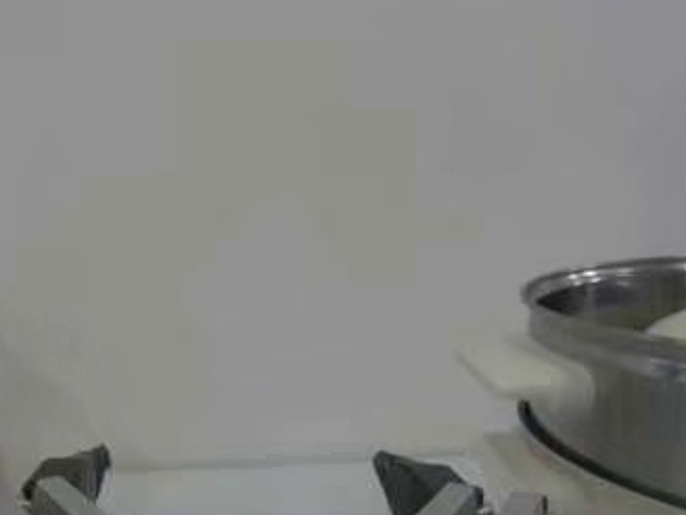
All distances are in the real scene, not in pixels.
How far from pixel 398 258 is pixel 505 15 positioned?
0.809ft

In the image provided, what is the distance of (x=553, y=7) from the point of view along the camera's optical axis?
69.8cm

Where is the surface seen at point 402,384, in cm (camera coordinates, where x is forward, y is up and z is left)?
(71.9, -12.9, -5.8)

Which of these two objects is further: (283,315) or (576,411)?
(283,315)

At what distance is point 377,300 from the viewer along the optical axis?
70.6cm

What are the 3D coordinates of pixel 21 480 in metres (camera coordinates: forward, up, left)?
(0.682, -0.239, 0.343)

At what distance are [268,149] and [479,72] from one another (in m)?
0.212

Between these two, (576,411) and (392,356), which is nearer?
(576,411)

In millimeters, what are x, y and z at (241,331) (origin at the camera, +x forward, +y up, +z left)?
(693, -75, 104)

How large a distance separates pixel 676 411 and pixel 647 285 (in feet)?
0.664

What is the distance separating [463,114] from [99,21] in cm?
36.1

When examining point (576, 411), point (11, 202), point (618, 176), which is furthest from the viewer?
point (618, 176)

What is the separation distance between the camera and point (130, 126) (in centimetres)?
65.8

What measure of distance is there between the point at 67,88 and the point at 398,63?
0.320 m

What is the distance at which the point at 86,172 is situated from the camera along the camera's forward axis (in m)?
0.657

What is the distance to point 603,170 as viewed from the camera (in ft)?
2.354

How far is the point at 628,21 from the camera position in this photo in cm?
70.7

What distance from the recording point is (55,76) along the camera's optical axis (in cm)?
64.3

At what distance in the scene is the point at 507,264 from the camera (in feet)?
2.353

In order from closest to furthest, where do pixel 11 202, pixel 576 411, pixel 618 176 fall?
pixel 576 411
pixel 11 202
pixel 618 176

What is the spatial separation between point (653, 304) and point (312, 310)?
30.8cm

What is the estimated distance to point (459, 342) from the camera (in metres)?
0.720
